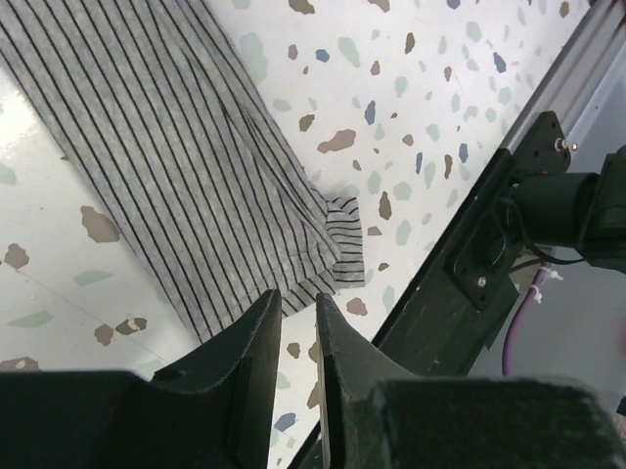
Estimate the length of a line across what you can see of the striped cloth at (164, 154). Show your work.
True span ~ 9.8 cm
Endpoints: (101, 199), (256, 89)
Span in pixels = sqrt((256 - 101)**2 + (199 - 89)**2) = 190 px
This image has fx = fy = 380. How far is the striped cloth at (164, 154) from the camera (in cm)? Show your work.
Depth = focal length * true span / span in pixels = 380 * 9.8 / 190 = 19.6 cm
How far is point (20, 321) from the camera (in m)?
0.164
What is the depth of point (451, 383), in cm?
3.3
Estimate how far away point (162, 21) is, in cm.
18.0
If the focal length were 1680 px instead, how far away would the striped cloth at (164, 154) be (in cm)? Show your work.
Depth = focal length * true span / span in pixels = 1680 * 9.8 / 190 = 86.7 cm
